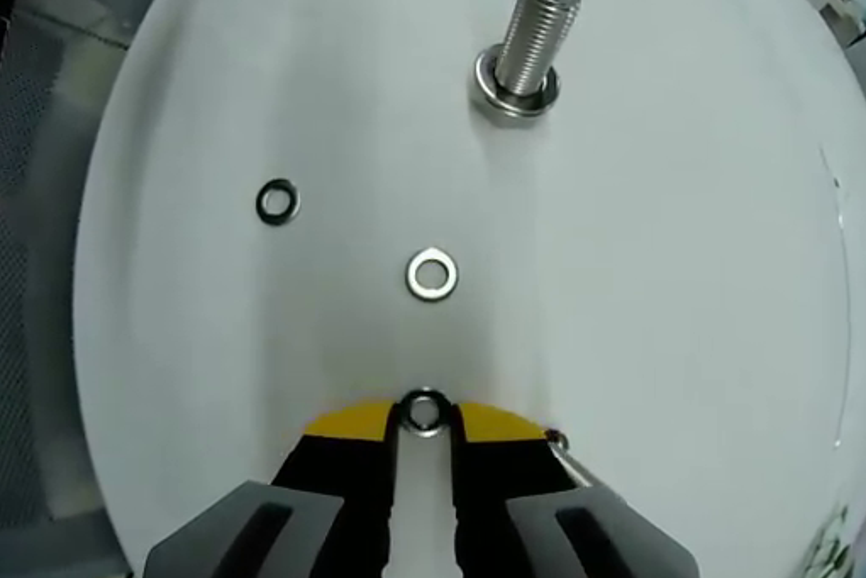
Planning a pinch grasp on the silver steel washer seen at (433, 256): how wide is it (centimeters)?

1.8 centimetres.

